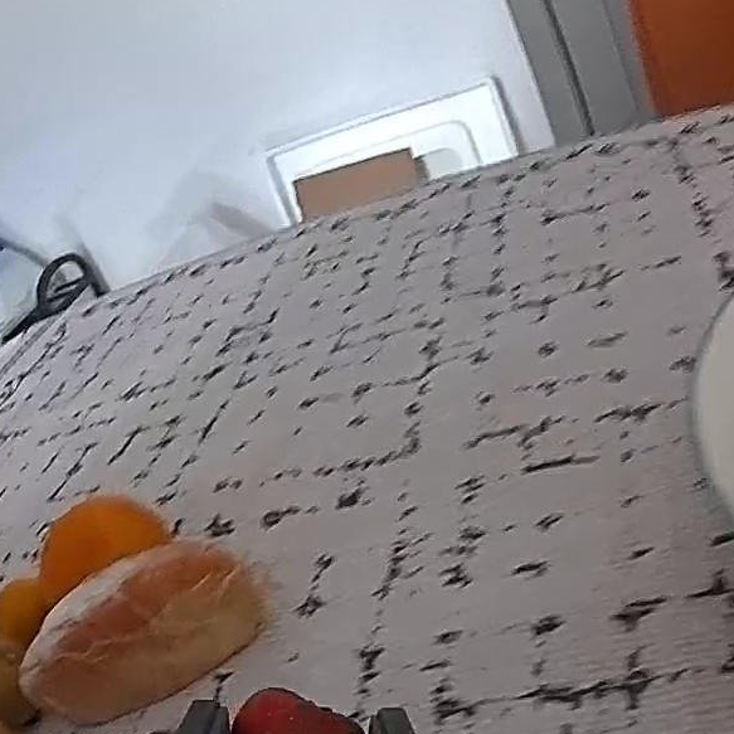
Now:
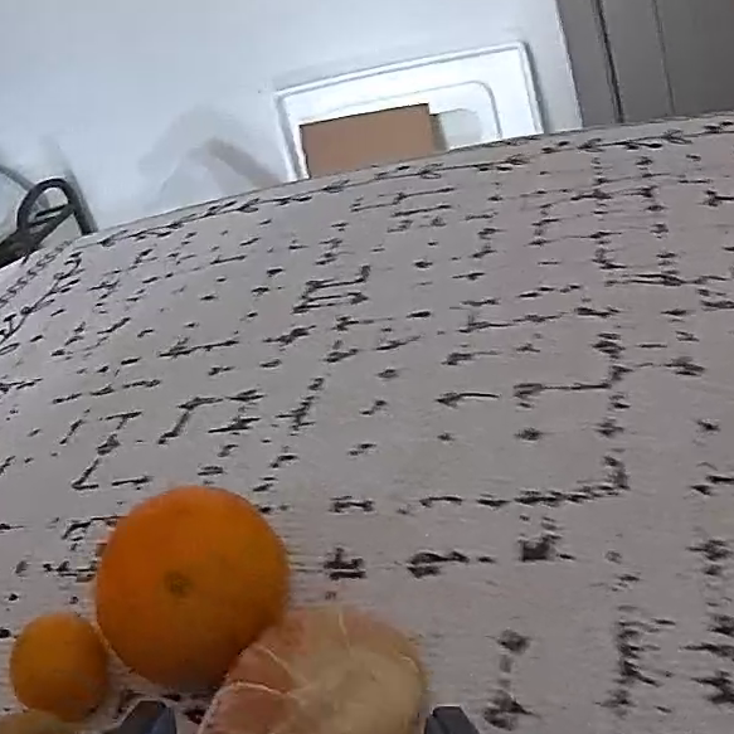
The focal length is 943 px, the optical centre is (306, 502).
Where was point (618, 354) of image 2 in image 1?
[435, 354]
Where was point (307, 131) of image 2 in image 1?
[300, 186]
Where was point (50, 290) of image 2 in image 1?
[41, 356]
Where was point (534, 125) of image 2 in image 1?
[512, 156]
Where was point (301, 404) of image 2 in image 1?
[208, 423]
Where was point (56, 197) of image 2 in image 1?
[71, 271]
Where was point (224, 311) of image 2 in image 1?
[168, 359]
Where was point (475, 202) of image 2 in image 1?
[367, 246]
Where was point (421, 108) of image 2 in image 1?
[404, 153]
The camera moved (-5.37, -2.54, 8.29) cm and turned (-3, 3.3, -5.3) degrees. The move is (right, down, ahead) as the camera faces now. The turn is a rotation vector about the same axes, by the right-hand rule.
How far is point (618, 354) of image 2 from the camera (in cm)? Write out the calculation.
Same point in image 1: (435, 354)
Lens distortion: too large to triangulate
Estimated depth ≈ 24.8 cm
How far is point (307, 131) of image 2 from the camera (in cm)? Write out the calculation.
Same point in image 1: (300, 186)
Lens distortion: too large to triangulate
Estimated depth ≈ 160.3 cm
